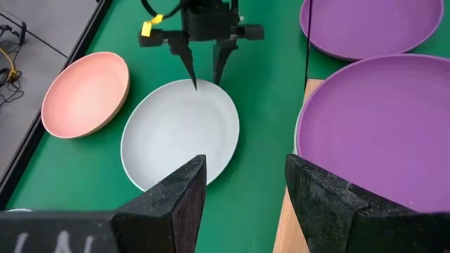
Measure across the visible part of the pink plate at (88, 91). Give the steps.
Real span ≈ 19.5 cm
Edges: (49, 132), (122, 59)
Span in pixels = √((122 - 49)² + (132 - 59)²) = 103 px
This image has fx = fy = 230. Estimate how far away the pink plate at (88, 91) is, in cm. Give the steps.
Distance from the camera = focal length · real span / span in pixels = 230 · 19.5 / 103 = 43.5 cm
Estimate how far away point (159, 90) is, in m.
0.396
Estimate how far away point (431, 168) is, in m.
0.221
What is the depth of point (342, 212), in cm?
6.4
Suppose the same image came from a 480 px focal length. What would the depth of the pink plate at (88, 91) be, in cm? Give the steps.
Distance from the camera = focal length · real span / span in pixels = 480 · 19.5 / 103 = 90.9 cm
